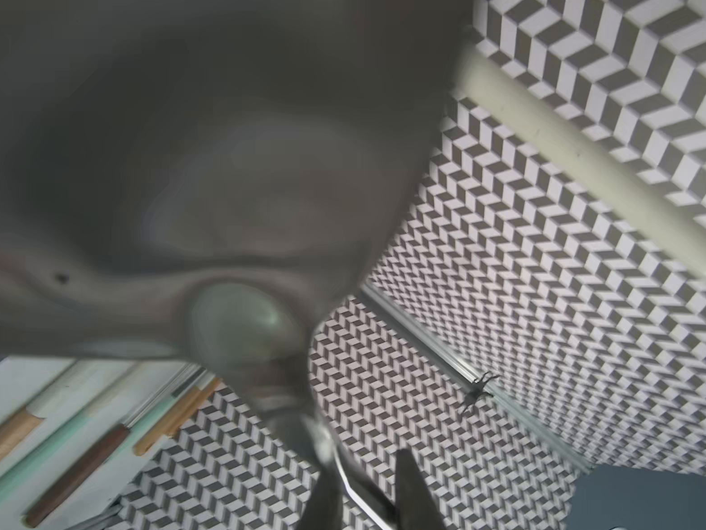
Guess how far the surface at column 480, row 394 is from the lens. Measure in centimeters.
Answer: It's about 85.2 cm away.
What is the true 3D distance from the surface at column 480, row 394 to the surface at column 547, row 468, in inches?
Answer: It comes to 10.3 in.
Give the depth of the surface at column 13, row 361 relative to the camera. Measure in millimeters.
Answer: It's roughly 226 mm from the lens.
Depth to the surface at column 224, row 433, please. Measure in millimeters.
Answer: Close to 697 mm.
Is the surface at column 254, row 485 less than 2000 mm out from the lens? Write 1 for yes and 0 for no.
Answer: 1
